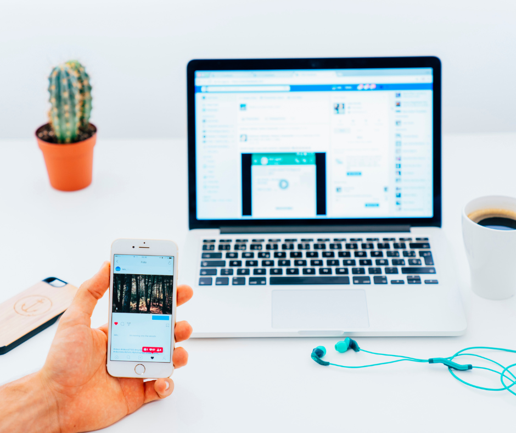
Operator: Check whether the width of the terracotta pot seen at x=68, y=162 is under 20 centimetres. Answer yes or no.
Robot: Yes
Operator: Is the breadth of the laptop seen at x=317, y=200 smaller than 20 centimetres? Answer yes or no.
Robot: No
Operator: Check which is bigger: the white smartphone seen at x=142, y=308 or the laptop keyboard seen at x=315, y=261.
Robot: The laptop keyboard
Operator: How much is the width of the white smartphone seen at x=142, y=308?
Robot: Approximately 6.4 centimetres
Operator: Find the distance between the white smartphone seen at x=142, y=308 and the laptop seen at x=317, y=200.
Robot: Approximately 27.7 centimetres
